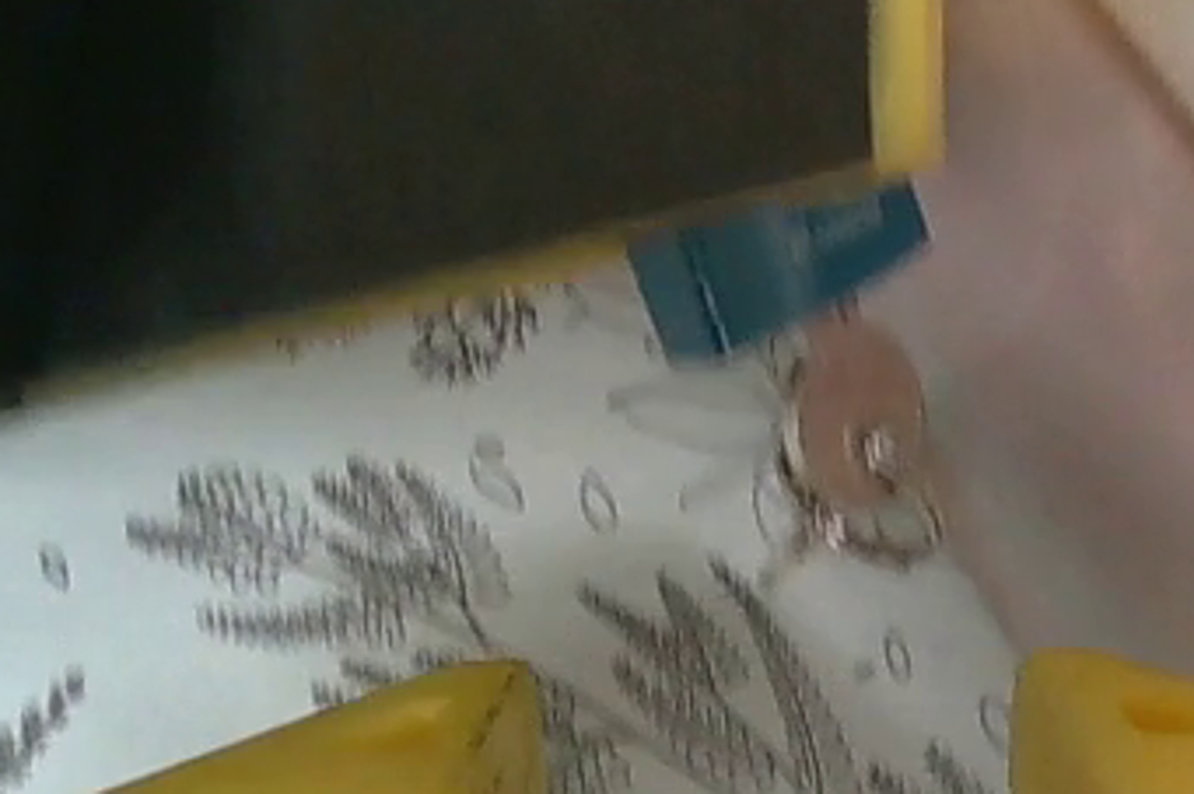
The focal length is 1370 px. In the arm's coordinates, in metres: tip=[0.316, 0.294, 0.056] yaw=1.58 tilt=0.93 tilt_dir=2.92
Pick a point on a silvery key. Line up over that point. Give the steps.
Silvery key: at (859, 428)
Where the gripper would land: (645, 762)
Gap right in the picture ≈ 0.007 m
Gap up in the picture ≈ 0.021 m
Picture right, in the arm's axes = (cos(yaw), sin(yaw)) = (cos(1.58), sin(1.58)) = (-0.009, 1.000)
Picture up, in the arm's axes = (-sin(yaw), cos(yaw)) = (-1.000, -0.009)
Move = gap right × picture right + gap up × picture up = 0.007 × (-0.009, 1.000) + 0.021 × (-1.000, -0.009) = (-0.021, 0.007) m
Target = tip + move = (0.316, 0.294) + (-0.021, 0.007) = (0.295, 0.301) m
Length of the move = √((-0.021)² + 0.007²) = 0.022 m
Lined up already (within 0.02 m)? 0.022 ≥ 0.02, so no
